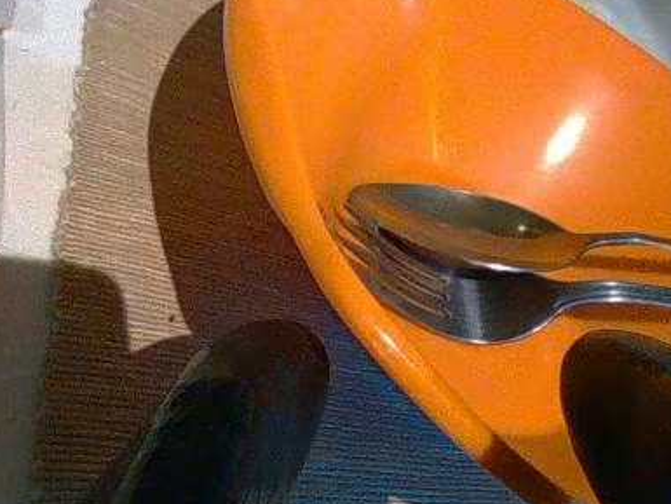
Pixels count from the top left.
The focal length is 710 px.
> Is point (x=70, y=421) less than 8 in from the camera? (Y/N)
Y
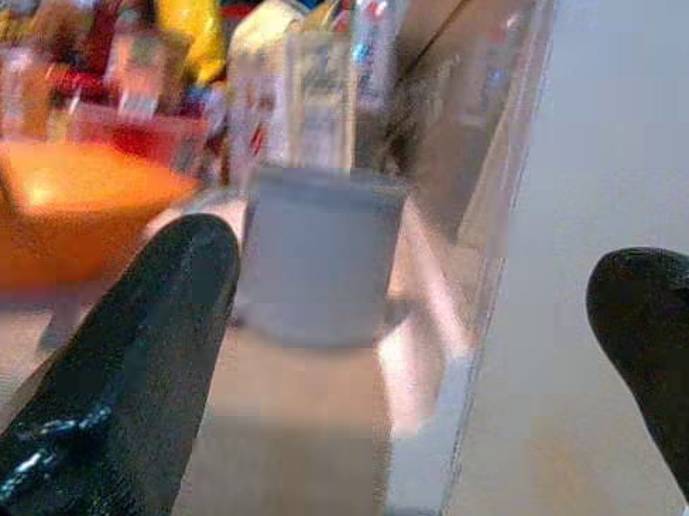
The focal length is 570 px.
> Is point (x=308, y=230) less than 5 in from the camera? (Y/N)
N
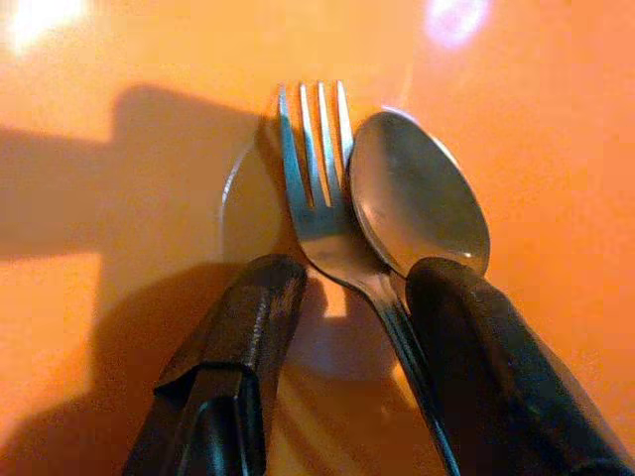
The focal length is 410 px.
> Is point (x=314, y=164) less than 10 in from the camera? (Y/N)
Y
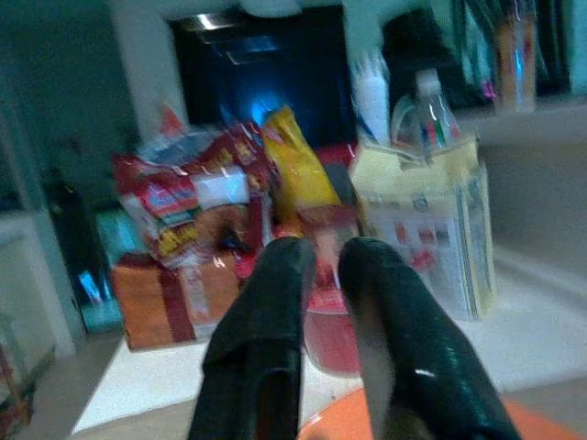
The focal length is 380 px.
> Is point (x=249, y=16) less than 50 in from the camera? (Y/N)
Y
